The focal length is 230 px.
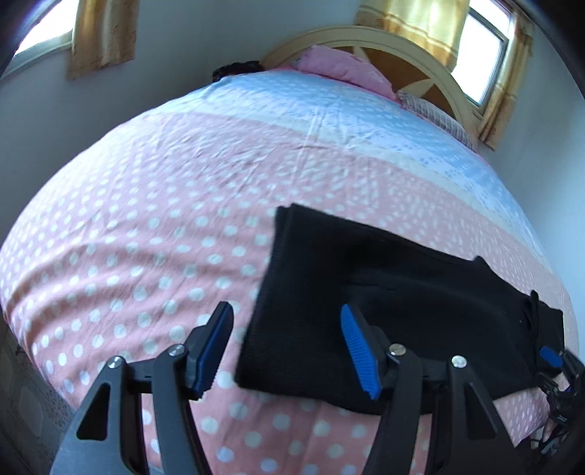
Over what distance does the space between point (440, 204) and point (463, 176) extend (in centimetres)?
34.4

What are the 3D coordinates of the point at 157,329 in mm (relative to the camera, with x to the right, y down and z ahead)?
(-78, 49, 114)

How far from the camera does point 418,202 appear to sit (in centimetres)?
27.6

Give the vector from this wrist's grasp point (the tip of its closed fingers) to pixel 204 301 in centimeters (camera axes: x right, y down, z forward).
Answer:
(-5.2, -0.1, 0.3)

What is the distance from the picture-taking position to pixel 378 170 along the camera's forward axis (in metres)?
0.305

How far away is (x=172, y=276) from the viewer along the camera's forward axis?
0.450 feet

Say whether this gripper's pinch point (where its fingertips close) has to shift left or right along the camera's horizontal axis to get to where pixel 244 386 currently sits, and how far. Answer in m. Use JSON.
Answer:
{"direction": "left", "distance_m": 0.023}

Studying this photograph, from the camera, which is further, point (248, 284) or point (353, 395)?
point (248, 284)

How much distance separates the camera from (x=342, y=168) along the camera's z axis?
0.279 meters

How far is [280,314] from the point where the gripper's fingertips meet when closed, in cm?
0.7

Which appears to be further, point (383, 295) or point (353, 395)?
point (383, 295)

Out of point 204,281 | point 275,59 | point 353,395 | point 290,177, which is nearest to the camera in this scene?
point 353,395

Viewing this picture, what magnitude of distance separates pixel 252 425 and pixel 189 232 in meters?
0.139

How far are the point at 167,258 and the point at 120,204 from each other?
8.4 centimetres

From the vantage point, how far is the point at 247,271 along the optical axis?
15.2 centimetres

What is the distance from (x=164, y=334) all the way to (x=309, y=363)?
3.42 inches

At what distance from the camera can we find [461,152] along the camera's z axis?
722mm

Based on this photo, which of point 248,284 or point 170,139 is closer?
point 248,284

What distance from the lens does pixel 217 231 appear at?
167mm

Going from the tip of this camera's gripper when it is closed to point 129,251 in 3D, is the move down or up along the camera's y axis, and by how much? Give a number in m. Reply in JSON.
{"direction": "up", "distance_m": 0.033}

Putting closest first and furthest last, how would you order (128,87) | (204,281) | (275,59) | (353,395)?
(353,395), (204,281), (128,87), (275,59)

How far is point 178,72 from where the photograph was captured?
3.484 ft

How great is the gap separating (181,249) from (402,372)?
0.499 feet

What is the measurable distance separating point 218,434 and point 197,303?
0.082 metres

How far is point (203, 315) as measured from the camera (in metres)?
0.128

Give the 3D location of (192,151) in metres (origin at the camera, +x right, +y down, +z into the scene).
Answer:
(-0.112, -0.118, 0.234)

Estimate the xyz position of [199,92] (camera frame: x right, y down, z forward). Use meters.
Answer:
(-0.218, -0.395, 0.430)
